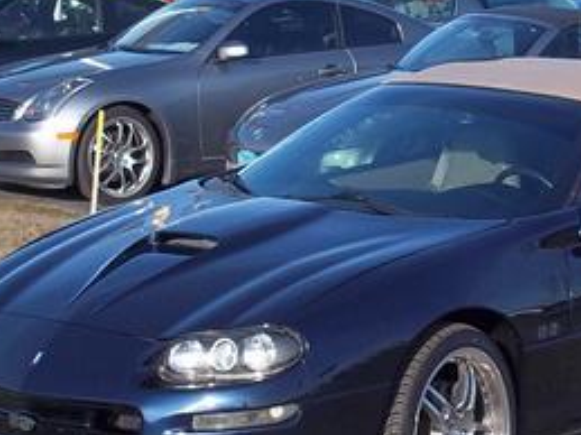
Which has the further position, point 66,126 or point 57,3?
point 57,3

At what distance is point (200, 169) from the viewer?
14.7 meters

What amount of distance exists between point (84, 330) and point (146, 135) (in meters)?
8.23

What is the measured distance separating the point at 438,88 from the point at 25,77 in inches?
291

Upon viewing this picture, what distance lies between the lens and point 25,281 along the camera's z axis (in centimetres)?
667

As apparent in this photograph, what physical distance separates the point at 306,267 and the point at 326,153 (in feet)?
4.39

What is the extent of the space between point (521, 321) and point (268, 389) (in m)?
1.07

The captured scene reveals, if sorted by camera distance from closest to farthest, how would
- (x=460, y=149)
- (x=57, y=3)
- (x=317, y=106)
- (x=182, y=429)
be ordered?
1. (x=182, y=429)
2. (x=460, y=149)
3. (x=317, y=106)
4. (x=57, y=3)

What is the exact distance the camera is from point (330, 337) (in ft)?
19.7

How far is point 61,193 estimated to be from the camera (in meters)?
15.0

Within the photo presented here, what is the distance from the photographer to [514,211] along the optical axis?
6.80 metres

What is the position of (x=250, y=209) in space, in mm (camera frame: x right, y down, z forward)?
(-146, -29, 7014)

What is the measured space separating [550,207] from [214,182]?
1.55m

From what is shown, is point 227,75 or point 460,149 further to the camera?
point 227,75

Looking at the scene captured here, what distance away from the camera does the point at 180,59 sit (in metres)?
14.6

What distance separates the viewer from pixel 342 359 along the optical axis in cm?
598

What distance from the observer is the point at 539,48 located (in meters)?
14.5

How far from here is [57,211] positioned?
1384 centimetres

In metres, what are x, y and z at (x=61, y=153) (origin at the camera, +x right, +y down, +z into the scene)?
(-1.65, -0.46, 14.07)

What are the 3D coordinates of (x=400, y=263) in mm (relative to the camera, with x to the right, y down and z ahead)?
(358, 150, 6281)

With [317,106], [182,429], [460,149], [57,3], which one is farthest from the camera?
[57,3]

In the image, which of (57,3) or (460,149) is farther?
(57,3)

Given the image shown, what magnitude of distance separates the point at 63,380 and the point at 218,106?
28.2ft
